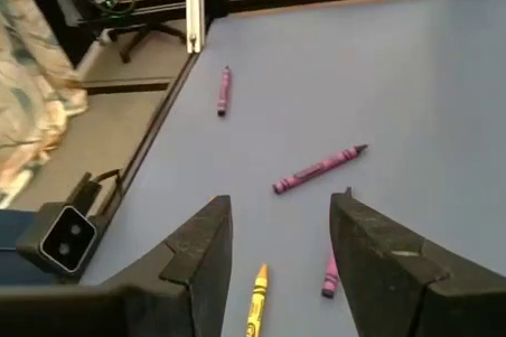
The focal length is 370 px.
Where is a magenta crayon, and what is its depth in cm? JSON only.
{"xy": [344, 156], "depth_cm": 32.2}
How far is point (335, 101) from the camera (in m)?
0.38
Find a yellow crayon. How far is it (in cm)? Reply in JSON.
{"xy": [262, 289], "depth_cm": 25.8}
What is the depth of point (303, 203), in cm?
30.6
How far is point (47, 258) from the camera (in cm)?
27.5
